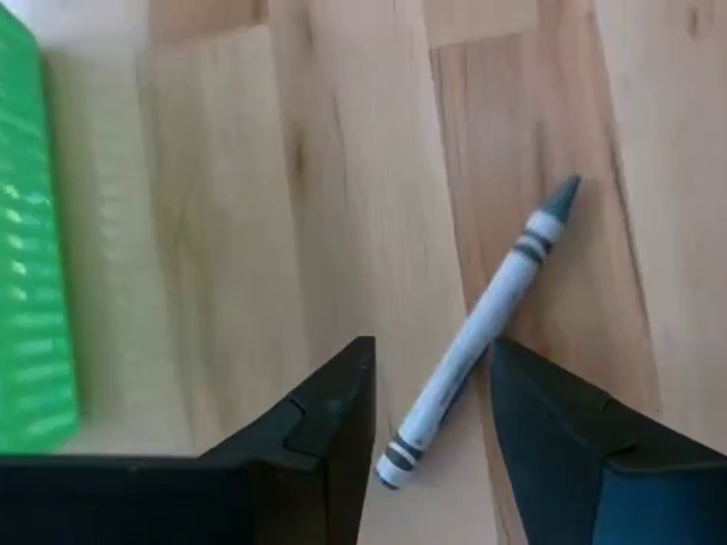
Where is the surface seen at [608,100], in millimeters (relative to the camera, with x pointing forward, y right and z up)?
(118, 61, 43)

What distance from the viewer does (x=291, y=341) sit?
13.4cm

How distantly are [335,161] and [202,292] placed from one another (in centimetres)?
5.2

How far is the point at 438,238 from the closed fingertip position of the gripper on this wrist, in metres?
0.03

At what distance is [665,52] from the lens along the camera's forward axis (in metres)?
0.12

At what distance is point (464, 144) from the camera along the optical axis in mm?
126

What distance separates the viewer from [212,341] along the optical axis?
0.457 feet

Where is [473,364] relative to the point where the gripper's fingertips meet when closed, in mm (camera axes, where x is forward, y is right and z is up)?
(11, 10, -3)

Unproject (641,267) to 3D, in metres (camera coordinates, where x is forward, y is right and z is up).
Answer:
(0.115, 0.067, 0.001)

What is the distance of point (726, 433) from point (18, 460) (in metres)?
0.13

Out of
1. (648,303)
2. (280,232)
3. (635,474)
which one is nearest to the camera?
(635,474)

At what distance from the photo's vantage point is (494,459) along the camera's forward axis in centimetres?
12.1

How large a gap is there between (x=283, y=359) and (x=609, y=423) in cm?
8.9

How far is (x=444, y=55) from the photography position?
0.13m

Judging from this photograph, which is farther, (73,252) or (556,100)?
(73,252)

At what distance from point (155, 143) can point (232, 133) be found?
0.079ft

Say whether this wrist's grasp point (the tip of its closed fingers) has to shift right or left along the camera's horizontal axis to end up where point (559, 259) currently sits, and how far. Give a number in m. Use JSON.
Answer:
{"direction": "right", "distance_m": 0.032}

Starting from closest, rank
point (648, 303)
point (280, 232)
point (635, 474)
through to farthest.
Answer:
1. point (635, 474)
2. point (648, 303)
3. point (280, 232)

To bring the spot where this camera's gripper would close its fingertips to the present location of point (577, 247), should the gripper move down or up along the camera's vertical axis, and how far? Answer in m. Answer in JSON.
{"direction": "up", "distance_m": 0.026}

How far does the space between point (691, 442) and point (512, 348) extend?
38 millimetres

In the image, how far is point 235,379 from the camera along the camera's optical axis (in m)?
0.14

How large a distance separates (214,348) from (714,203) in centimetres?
13.4

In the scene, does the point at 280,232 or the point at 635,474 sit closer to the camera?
the point at 635,474

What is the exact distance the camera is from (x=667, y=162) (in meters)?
0.11

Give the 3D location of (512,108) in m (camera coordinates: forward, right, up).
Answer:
(0.123, 0.038, 0.042)

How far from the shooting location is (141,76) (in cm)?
14.8

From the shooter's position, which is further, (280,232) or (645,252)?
(280,232)
